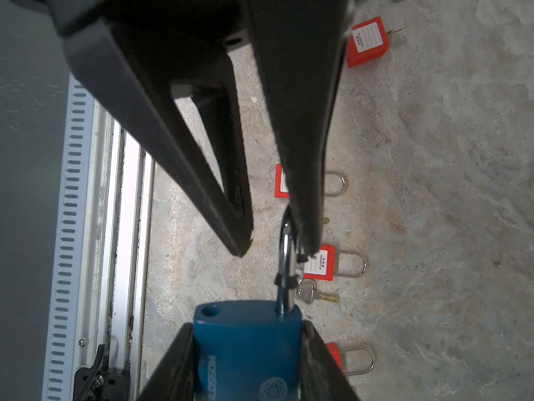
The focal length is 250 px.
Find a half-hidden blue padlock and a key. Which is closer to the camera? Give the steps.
Half-hidden blue padlock: at (246, 334), depth: about 8.0 cm
Key: at (309, 292), depth: about 31.8 cm
Depths: 8.0 < 31.8
Closer to the camera: half-hidden blue padlock
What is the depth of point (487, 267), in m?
0.303
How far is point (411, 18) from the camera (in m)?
0.321
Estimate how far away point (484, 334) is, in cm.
30.1
